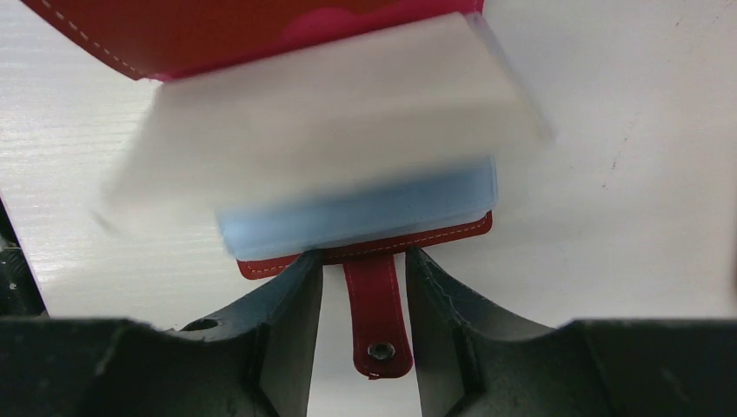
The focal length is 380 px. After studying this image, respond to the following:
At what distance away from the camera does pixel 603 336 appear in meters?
0.03

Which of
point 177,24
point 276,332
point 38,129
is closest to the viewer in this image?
point 276,332

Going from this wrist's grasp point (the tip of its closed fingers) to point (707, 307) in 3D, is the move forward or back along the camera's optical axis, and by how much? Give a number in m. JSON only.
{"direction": "forward", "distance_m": 0.026}

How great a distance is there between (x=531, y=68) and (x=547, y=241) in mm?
71

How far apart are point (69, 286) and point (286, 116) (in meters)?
0.12

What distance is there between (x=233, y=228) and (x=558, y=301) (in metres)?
0.14

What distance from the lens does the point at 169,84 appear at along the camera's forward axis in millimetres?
124

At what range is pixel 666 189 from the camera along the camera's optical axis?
6.00 inches

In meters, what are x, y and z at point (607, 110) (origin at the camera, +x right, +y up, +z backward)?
(0.090, 0.037, -0.139)

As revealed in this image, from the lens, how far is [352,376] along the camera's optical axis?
0.581ft

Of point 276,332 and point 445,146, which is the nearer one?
point 276,332

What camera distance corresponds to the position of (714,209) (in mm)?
157

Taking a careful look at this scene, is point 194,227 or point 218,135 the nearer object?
point 218,135

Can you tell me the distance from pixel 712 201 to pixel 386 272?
140 mm

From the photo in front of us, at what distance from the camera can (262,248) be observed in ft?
0.43

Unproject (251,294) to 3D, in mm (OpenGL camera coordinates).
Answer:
(-29, -21, -94)

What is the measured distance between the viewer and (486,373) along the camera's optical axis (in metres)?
0.05

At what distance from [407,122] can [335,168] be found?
2.8 centimetres

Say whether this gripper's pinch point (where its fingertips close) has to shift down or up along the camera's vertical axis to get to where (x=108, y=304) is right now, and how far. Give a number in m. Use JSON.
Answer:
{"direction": "down", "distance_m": 0.023}

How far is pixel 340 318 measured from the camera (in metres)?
0.17

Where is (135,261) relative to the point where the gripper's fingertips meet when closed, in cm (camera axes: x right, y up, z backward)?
(-9.1, -0.4, 0.0)

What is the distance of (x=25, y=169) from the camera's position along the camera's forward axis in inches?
5.29

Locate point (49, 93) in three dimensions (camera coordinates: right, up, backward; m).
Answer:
(-0.107, 0.039, -0.126)

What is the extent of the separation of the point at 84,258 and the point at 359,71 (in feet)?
0.43

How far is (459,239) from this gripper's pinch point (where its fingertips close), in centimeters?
4.0

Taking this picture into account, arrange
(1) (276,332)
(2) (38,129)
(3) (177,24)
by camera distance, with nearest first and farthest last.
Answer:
(1) (276,332), (3) (177,24), (2) (38,129)
